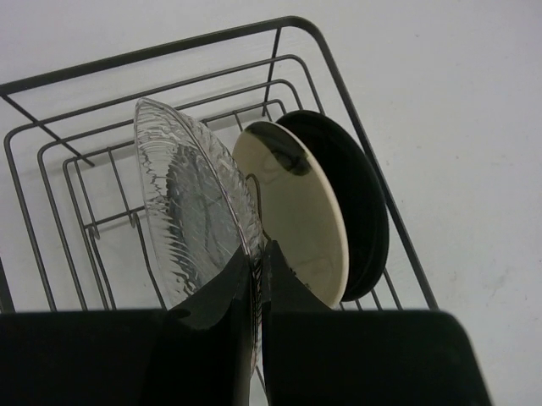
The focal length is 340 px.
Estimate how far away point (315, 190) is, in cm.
20.2
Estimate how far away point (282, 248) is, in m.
0.252
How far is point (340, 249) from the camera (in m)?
0.196
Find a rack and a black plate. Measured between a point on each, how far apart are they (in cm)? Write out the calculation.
Rack: pixel (91, 224), depth ≈ 31.0 cm
Black plate: pixel (341, 158), depth ≈ 21.4 cm
Offset across the image ≈ 21.9 cm
Depth offset = 31.0 − 21.4 = 9.6 cm
Straight-line distance = √(offset across the image² + depth offset²) = √(21.9² + 9.6²) = 23.9 cm
